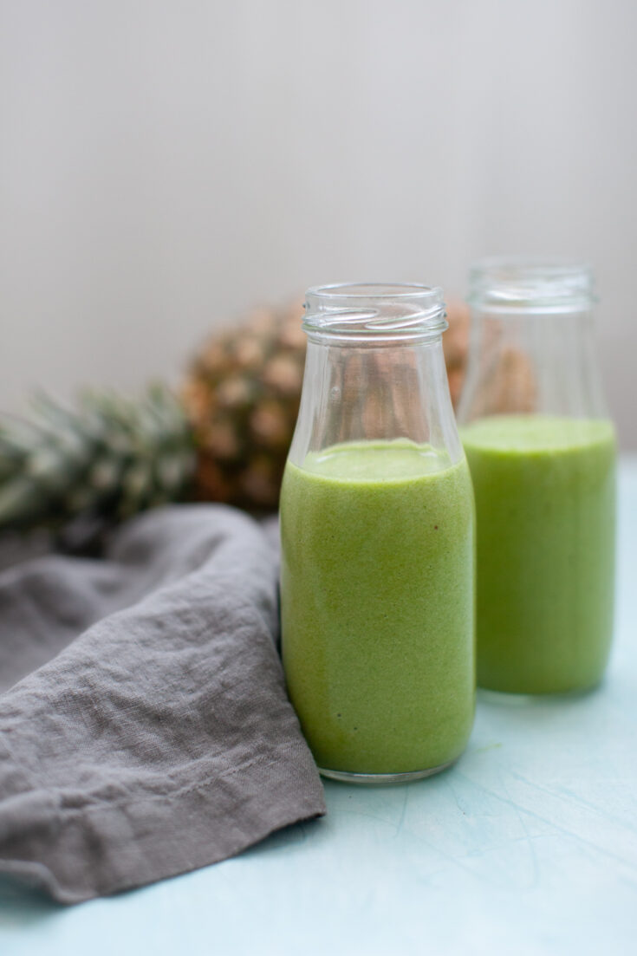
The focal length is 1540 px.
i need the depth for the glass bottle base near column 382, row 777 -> 49.9 cm.
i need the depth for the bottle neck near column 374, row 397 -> 48.9 cm.
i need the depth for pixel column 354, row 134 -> 97.9 cm.
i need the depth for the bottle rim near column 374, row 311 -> 48.2 cm.
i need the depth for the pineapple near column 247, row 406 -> 75.9 cm.
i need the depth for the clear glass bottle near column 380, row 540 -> 48.0 cm.
